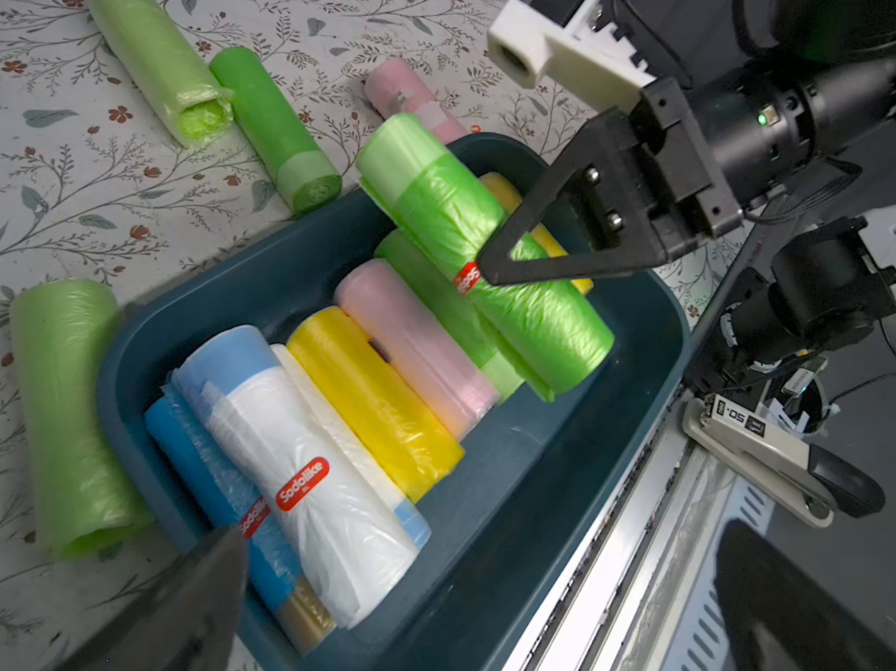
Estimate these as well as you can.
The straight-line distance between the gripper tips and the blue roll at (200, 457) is 0.210 metres.
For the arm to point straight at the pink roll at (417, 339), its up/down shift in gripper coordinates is 0.089 metres down.
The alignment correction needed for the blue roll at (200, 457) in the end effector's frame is 0.143 metres left and 0.101 metres down.
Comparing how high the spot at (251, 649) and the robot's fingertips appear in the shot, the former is lower.
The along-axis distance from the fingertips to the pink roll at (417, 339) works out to 0.202 metres.
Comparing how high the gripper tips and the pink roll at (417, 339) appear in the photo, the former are lower.
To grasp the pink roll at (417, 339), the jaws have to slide left.
